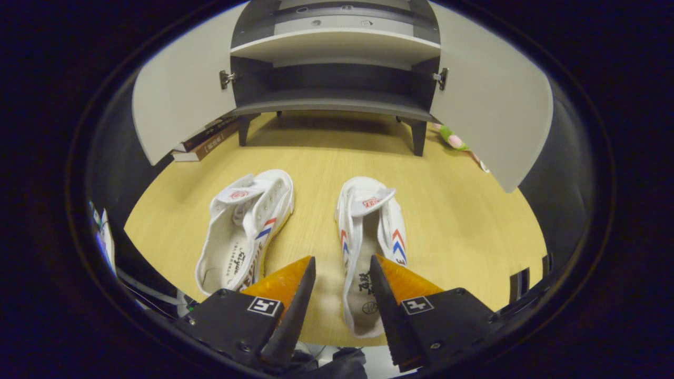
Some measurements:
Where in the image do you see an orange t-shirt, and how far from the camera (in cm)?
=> no orange t-shirt in view
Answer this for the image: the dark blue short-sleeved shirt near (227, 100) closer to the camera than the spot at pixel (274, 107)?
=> dark blue short-sleeved shirt not found
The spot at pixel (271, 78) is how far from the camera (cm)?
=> about 42.7 cm
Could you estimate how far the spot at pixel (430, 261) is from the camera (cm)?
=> about 18.6 cm
